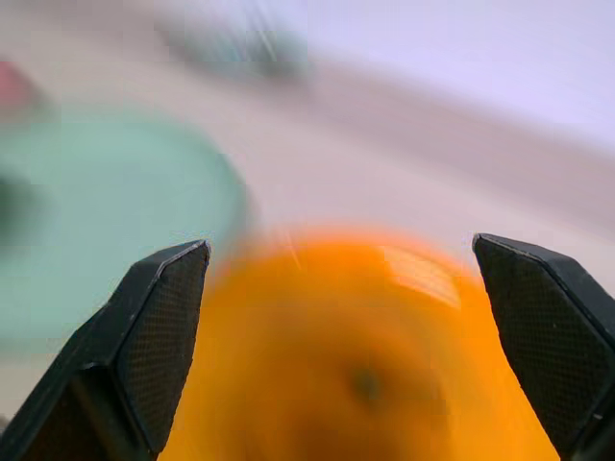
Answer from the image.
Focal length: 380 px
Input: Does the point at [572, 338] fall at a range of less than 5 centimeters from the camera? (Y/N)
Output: N
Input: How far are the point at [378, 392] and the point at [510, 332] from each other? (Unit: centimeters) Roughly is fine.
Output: It's about 12 centimeters.
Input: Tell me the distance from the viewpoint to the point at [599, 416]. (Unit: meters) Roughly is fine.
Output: Close to 0.06 meters.
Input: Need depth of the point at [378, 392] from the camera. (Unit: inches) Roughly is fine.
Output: Estimated at 7 inches.
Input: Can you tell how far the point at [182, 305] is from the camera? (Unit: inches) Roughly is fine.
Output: Looks like 3 inches.
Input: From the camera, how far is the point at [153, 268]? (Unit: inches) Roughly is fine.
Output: Roughly 3 inches.
